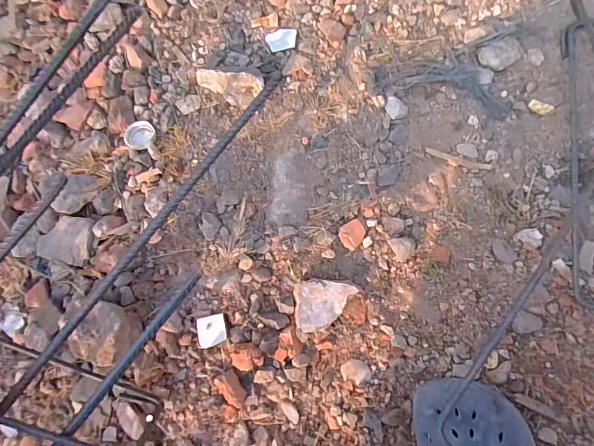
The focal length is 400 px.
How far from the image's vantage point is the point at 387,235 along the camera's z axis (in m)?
0.50

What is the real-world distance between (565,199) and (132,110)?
1.862 feet

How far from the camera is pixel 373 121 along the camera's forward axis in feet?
1.74

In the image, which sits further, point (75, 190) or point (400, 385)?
point (75, 190)

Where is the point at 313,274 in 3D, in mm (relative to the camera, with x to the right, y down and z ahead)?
(21, 64, 502)

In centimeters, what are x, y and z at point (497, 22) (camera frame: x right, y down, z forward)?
(25.9, -25.9, 52.2)

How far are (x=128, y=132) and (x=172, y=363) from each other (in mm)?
312

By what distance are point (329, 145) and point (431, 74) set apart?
15.9 cm

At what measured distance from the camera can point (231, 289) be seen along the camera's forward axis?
1.638ft

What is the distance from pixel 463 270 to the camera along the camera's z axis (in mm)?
487

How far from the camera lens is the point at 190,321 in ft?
1.65

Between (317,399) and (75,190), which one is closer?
(317,399)

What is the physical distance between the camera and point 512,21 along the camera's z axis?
0.52 metres

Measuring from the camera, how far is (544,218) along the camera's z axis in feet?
1.59

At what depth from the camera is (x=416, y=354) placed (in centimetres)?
47.0

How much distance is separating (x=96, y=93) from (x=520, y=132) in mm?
572

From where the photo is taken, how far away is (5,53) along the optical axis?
1.894ft

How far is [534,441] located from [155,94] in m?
0.62

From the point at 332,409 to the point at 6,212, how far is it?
499 millimetres

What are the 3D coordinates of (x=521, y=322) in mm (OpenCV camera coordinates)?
(257, 114, 462)
